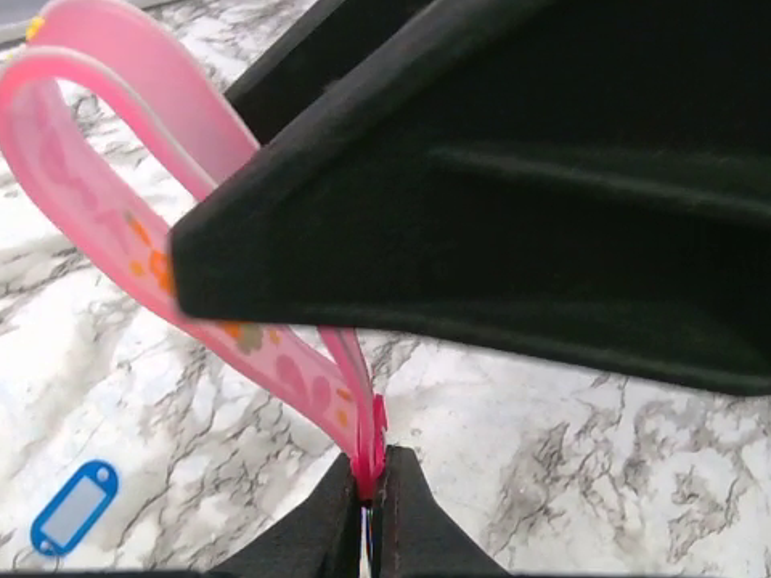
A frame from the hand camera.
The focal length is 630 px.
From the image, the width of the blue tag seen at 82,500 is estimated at 22 millimeters.
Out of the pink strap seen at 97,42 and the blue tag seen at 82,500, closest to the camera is the pink strap.
